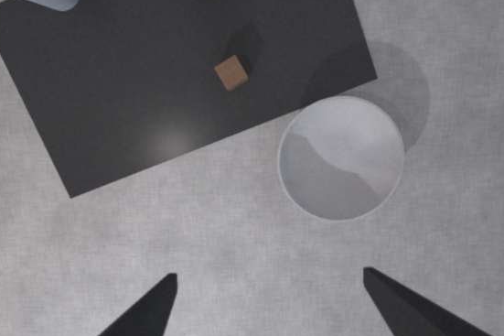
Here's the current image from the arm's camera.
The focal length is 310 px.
wrist frame vert delta from the gripper axis to the cube: 130 mm up
axial distance tip to point x=411, y=23: 274 mm
the bowl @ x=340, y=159 L/R of the jaws: right
the cube horizontal side vs hand: left
fingertip distance (point x=21, y=148): 422 mm
the bowl vertical alignment error from the gripper axis, hand camera: 24 mm up
point x=226, y=241 lateral offset from jaws: 37 mm to the left
required lateral move for point x=411, y=23: right
